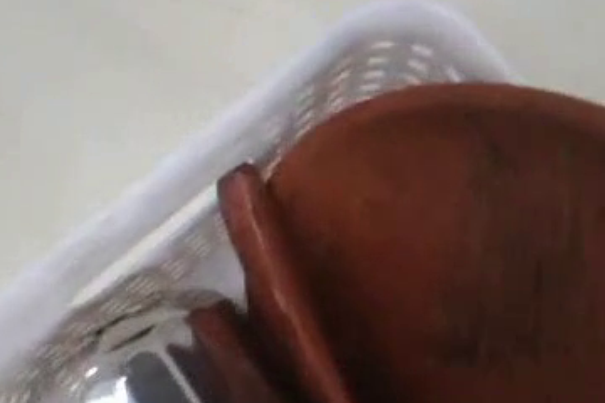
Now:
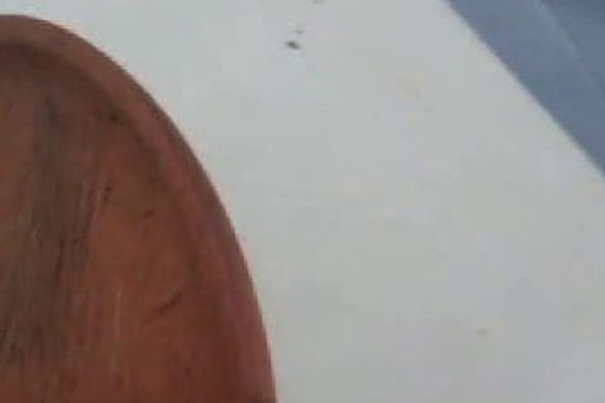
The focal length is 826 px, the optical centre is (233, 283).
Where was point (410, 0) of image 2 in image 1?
out of view
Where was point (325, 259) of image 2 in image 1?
out of view
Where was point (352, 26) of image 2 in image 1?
out of view
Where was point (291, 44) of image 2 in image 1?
out of view
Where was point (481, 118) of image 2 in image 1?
out of view
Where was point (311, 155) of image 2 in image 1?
out of view
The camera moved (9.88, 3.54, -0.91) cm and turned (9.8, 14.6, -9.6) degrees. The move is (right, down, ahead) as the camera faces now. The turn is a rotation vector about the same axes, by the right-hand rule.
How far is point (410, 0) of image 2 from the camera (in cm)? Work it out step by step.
Same point in image 1: out of view, so can't triangulate
Estimated depth ~ 32.1 cm
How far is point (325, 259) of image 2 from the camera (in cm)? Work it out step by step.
Same point in image 1: out of view, so can't triangulate
Estimated depth ~ 29.5 cm
